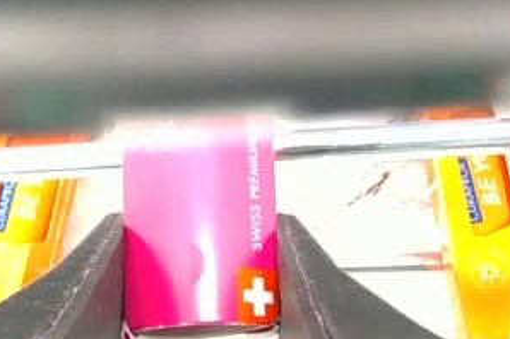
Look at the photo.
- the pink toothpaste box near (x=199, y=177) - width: 3.0cm
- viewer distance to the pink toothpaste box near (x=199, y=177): 13.7cm
